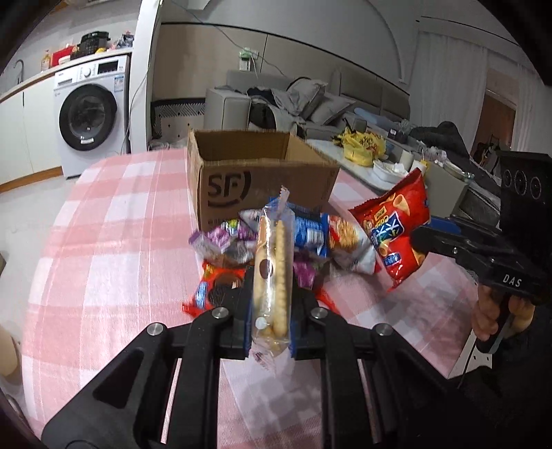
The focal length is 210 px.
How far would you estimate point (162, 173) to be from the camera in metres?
0.51

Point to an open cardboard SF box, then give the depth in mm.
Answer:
(262, 180), 353 mm

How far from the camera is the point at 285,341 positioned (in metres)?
0.08

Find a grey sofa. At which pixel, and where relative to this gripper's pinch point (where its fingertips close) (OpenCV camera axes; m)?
[227,110], offset (-0.366, -0.942, 1.507)

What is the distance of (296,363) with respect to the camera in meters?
0.22

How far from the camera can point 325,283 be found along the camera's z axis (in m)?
0.32

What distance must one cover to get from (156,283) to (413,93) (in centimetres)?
579.1

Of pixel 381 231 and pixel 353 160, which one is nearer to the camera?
pixel 381 231

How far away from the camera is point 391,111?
12.271 feet

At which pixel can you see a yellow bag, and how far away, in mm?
(362, 147), 1277 mm

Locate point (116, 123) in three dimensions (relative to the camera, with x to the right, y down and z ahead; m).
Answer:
(-1.377, -0.838, 1.396)

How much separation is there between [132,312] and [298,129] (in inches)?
91.15

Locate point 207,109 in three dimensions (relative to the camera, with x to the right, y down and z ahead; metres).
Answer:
(-0.716, -1.230, 2.146)

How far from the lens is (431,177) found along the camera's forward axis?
1.36 m

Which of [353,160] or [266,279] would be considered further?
[353,160]

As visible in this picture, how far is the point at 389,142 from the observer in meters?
1.65

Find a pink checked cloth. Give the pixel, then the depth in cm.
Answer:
(120, 225), 33.2 cm

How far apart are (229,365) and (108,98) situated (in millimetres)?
2014

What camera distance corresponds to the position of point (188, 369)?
0.05 metres

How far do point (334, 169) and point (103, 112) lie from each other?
196.5 cm

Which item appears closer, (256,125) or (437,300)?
(437,300)
